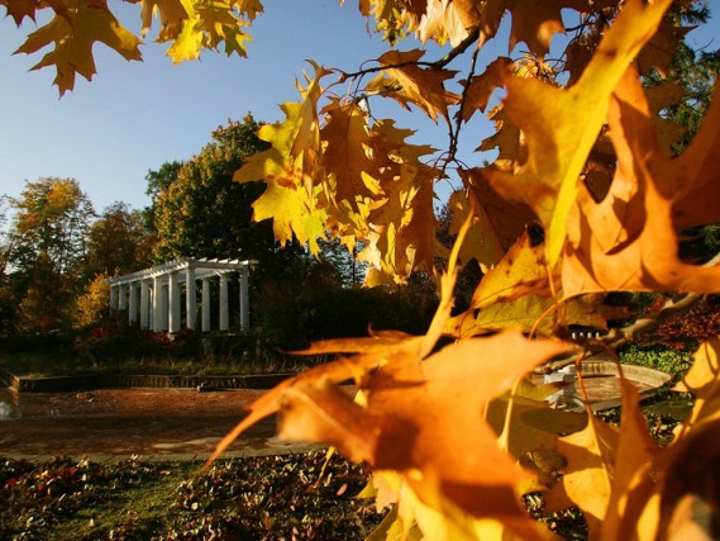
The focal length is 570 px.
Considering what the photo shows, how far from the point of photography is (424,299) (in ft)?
55.0

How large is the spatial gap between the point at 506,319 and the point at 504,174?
22 cm

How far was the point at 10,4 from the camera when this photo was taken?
1.58 meters

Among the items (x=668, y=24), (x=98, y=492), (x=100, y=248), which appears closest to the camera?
(x=668, y=24)

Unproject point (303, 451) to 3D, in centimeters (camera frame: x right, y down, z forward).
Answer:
(-50, 157, 493)

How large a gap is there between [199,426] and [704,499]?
812 cm

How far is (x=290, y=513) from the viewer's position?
3558 mm

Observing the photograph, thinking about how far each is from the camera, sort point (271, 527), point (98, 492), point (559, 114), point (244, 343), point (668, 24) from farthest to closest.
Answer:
point (244, 343)
point (98, 492)
point (271, 527)
point (668, 24)
point (559, 114)

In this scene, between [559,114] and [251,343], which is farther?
[251,343]

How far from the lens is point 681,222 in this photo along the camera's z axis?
1.38ft

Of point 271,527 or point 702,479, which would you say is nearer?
point 702,479

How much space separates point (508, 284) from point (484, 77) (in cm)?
105

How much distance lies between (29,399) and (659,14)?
12.4m

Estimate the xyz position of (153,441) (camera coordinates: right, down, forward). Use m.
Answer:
(-2.51, 2.07, 6.86)

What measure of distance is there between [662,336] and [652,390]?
5.81 metres

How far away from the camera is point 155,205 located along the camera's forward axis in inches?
1365

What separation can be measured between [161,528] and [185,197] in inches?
922

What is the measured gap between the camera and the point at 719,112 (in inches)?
15.4

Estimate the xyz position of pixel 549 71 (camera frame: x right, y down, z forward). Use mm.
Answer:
(668, -700, 1999)

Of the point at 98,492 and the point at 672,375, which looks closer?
the point at 98,492

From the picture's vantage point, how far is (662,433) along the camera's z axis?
507 cm

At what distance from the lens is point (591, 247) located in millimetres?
452

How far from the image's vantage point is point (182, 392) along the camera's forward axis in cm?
1145
